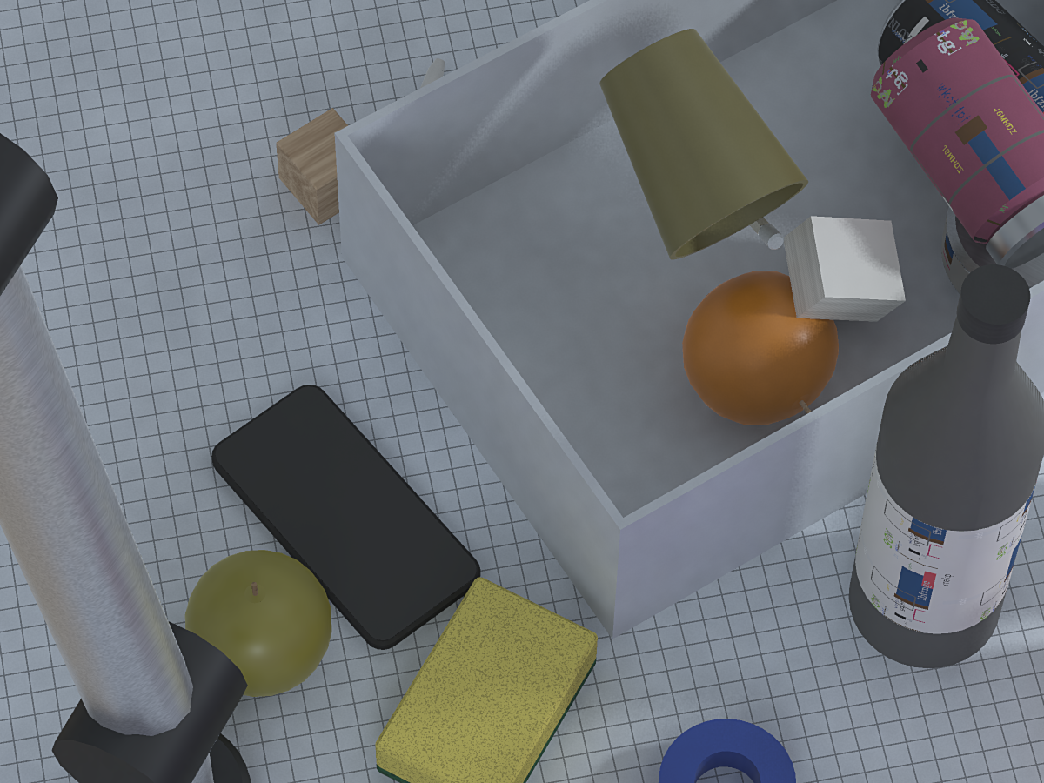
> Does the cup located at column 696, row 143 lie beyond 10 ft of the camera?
No
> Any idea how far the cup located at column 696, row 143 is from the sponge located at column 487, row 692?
0.9 ft
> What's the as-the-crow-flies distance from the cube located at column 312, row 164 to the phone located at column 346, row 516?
0.6 ft
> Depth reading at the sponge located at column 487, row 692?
6.1 ft
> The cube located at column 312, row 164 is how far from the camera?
6.6 ft
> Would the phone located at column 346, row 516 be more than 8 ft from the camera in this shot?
No
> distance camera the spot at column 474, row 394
6.3 ft
